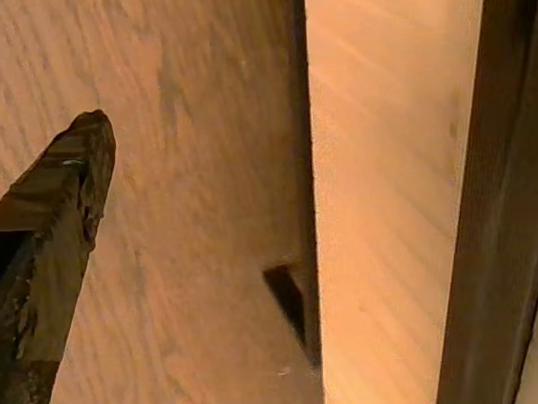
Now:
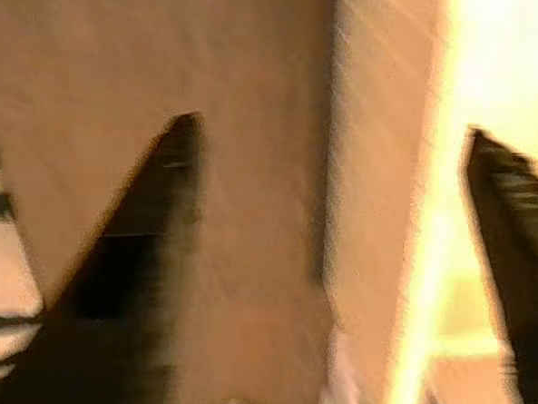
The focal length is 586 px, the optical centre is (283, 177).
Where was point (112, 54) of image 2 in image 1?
out of view
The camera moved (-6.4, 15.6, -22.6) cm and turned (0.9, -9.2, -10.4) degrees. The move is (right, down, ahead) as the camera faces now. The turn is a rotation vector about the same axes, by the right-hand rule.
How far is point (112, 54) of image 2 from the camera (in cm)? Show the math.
Same point in image 1: out of view, so can't triangulate
Depth ≈ 61.4 cm
